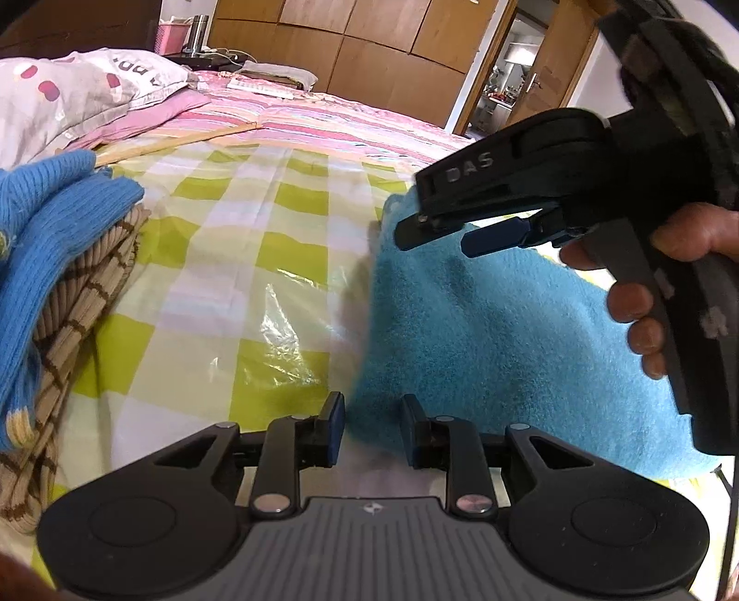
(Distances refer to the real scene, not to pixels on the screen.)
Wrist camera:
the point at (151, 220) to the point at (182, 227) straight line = 1.3 inches
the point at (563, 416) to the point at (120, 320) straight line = 11.4 inches
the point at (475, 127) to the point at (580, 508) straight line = 196.8 inches
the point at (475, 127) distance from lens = 158.7 inches
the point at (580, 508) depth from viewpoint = 2.0 inches
